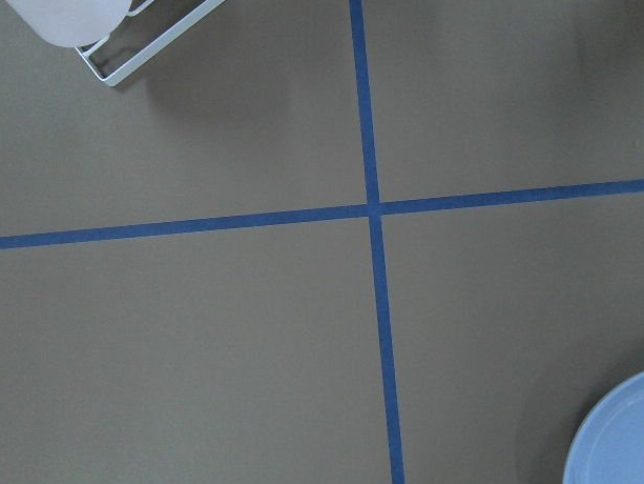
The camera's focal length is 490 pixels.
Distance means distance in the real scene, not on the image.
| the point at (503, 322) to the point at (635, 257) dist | 11.2 cm |
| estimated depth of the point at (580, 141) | 37.8 cm |
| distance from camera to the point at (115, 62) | 40.1 cm |
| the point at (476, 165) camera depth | 38.2 cm |
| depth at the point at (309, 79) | 39.2 cm |
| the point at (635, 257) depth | 37.4 cm |
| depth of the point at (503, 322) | 37.9 cm |
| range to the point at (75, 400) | 39.8 cm |
